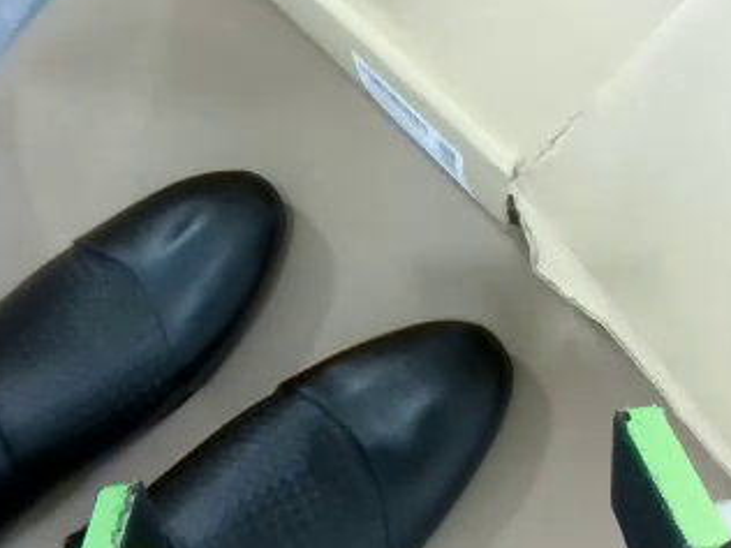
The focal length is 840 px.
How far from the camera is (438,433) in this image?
1.002ft

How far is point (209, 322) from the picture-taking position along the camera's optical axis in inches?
12.54

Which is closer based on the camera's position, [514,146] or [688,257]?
[688,257]

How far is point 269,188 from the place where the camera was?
0.344 meters

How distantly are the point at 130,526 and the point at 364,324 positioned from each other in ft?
0.760

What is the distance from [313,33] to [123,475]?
213 mm

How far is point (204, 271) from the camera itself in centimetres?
31.4

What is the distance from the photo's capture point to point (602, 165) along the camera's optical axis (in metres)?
0.220

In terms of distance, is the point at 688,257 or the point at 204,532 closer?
the point at 688,257

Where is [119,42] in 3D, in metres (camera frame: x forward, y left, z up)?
(0.382, 0.117, 0.112)

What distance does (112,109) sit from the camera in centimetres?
38.0

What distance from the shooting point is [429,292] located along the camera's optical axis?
0.346m

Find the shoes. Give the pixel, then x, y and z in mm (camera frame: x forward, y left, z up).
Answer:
[385,526], at (305, -9, -94)

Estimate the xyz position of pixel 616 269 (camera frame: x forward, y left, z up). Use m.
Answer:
(0.228, -0.070, 0.001)

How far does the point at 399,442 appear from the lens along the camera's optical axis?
0.304m

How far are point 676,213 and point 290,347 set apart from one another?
0.182 metres

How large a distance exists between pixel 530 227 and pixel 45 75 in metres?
0.280

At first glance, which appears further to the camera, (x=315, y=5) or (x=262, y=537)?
(x=262, y=537)
